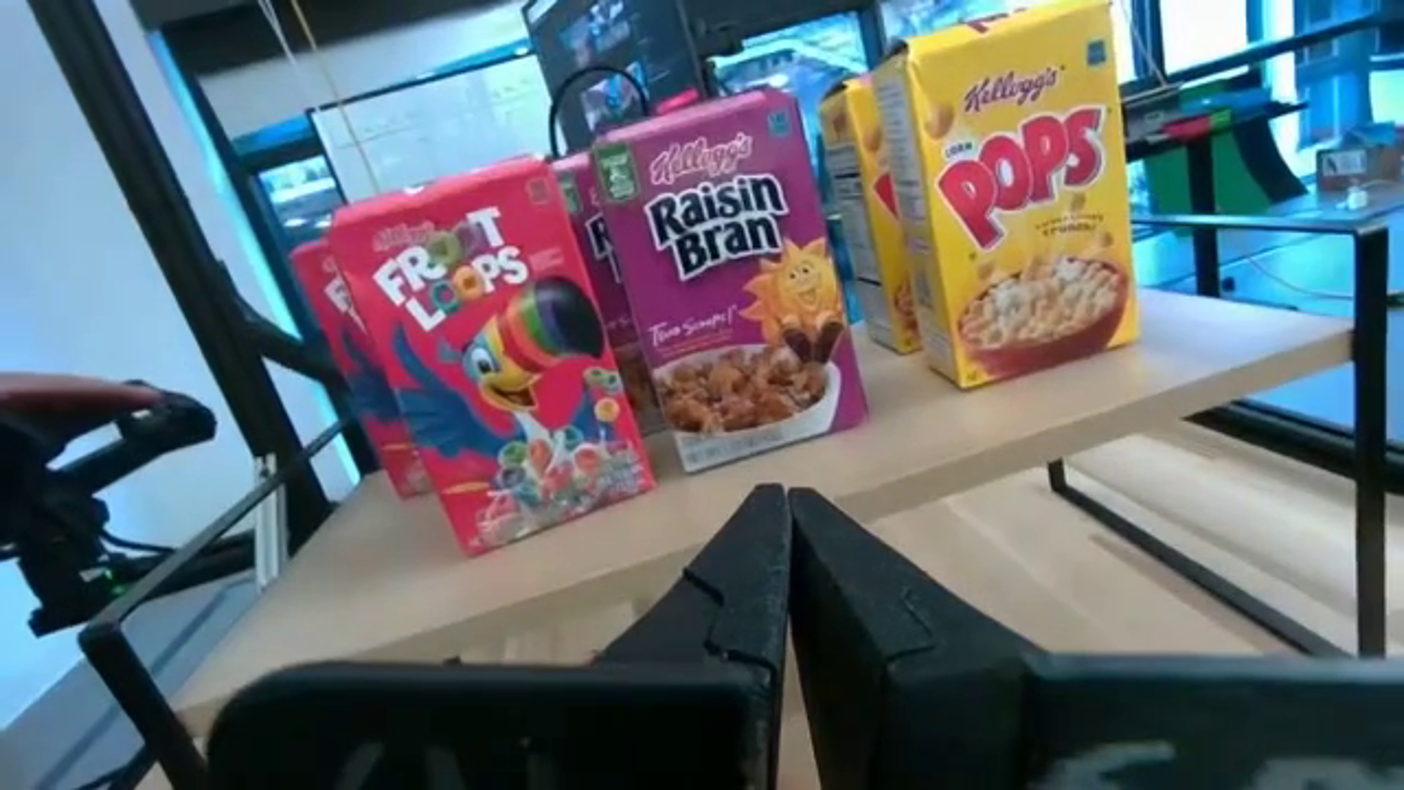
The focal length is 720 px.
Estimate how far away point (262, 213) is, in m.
2.664
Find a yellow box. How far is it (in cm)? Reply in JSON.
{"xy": [997, 88], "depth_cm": 24.4}
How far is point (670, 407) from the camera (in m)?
0.267
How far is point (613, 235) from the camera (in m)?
0.247
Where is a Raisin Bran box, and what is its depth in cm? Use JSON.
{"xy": [714, 211], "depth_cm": 24.8}
